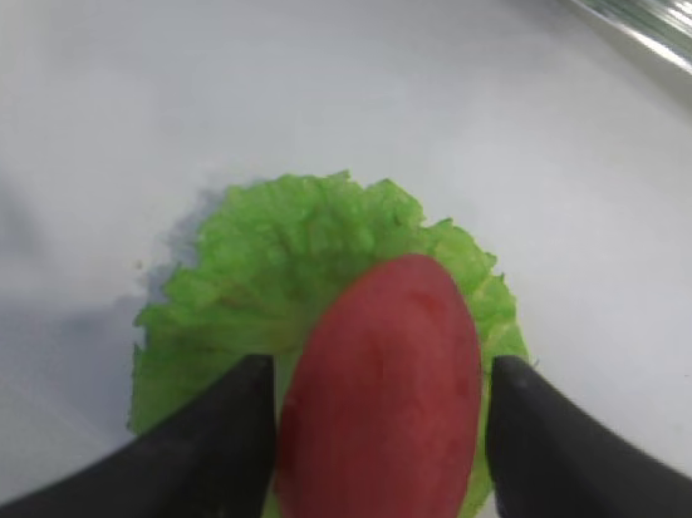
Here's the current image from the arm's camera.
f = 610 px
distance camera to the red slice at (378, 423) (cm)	12
